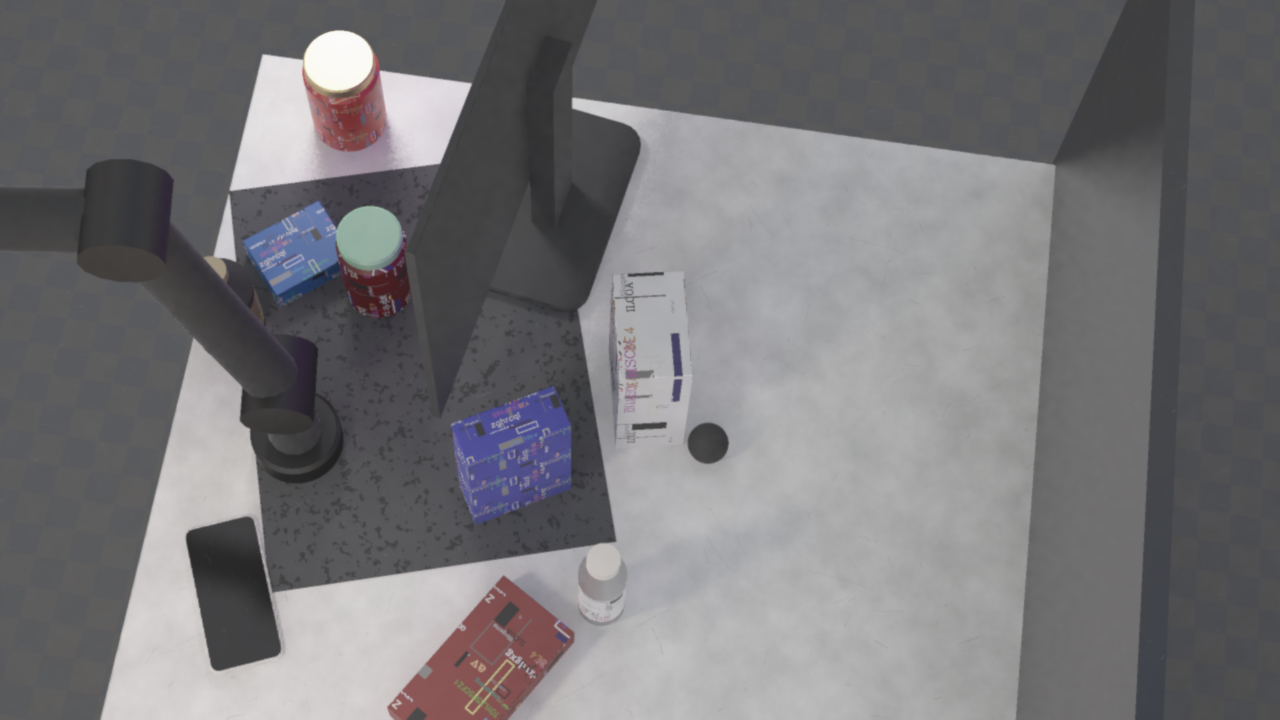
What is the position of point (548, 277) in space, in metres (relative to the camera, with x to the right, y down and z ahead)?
(-0.091, -0.082, 2.069)

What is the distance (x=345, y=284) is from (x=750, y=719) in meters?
0.569

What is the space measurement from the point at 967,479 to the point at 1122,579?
45.6cm

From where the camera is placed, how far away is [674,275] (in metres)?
1.889

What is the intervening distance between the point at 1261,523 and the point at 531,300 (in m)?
1.126

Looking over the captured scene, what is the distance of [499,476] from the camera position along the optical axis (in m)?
1.882

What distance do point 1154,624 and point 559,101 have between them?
0.730 meters

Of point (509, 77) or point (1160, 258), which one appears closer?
point (1160, 258)

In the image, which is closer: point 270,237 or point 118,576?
point 270,237

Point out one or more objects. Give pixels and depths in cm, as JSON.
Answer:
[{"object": "box", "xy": [296, 253], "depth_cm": 205.0}]

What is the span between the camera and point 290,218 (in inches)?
81.27

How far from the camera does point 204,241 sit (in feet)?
9.117

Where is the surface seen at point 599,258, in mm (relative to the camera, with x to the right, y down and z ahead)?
(-40, -101, 2078)

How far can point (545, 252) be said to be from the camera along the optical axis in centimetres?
207.9

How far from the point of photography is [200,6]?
2.918 metres

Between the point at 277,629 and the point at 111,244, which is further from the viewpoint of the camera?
the point at 277,629

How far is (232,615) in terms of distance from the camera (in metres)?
1.930

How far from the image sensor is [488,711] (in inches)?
73.79
